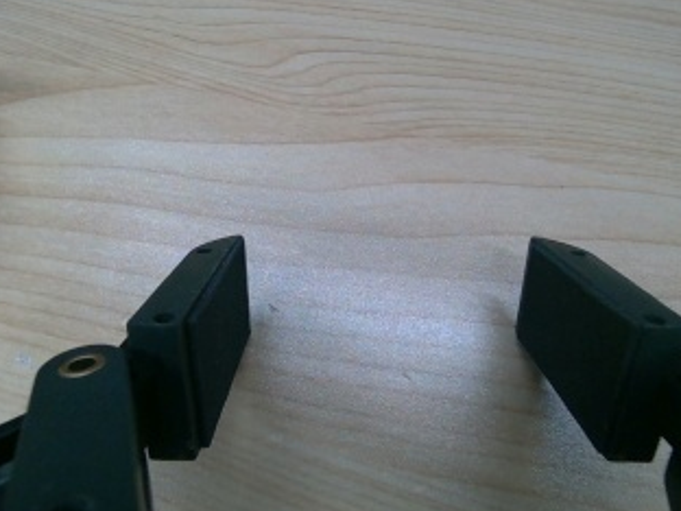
camera depth of the spot at pixel x=197, y=151 (centimetres) = 13
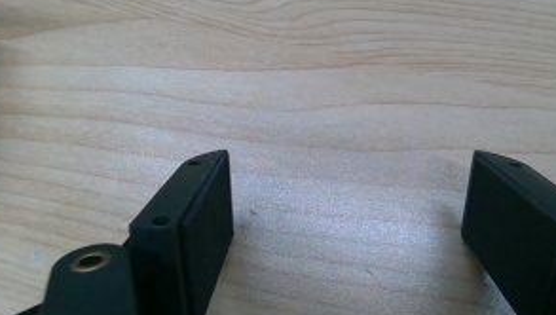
camera depth of the spot at pixel x=465, y=150 (centimetres) = 12
